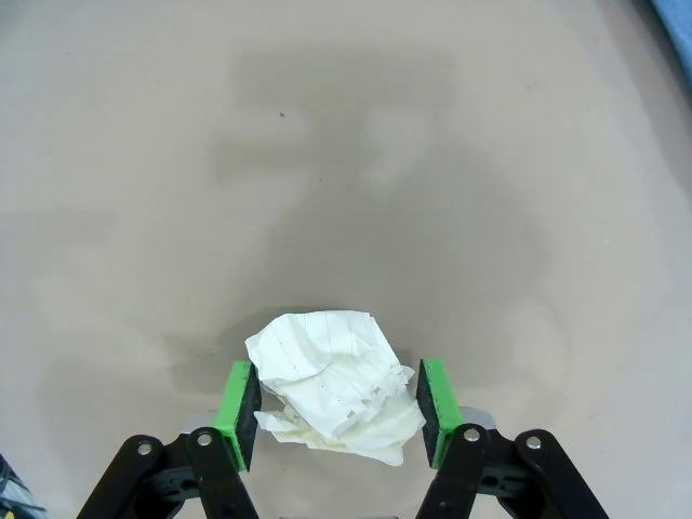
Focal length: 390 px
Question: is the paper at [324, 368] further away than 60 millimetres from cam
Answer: yes

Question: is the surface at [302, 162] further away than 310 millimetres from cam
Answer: no

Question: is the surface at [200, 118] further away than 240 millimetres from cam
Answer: no

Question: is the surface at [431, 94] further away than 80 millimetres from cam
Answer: yes

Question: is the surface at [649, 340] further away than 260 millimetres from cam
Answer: no

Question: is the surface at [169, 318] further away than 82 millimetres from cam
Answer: yes

